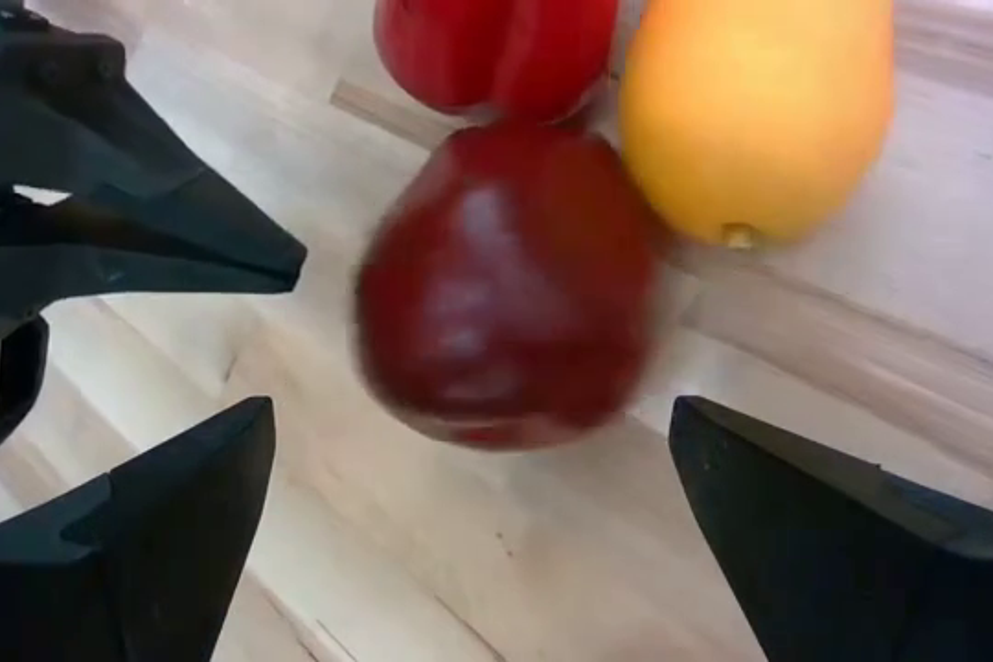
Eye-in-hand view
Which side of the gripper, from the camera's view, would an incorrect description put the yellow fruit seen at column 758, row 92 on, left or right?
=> left
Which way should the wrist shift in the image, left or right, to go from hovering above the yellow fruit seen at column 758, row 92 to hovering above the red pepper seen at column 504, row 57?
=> left
